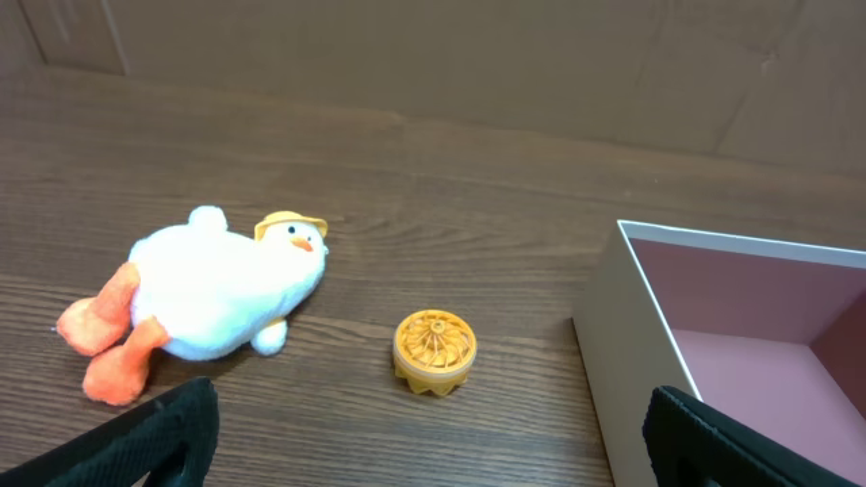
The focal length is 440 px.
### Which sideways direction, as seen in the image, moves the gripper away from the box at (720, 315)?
left

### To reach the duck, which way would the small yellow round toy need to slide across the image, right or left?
left

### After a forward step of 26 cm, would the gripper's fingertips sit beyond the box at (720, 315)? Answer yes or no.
yes

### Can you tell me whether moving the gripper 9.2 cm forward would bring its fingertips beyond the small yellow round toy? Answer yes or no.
no

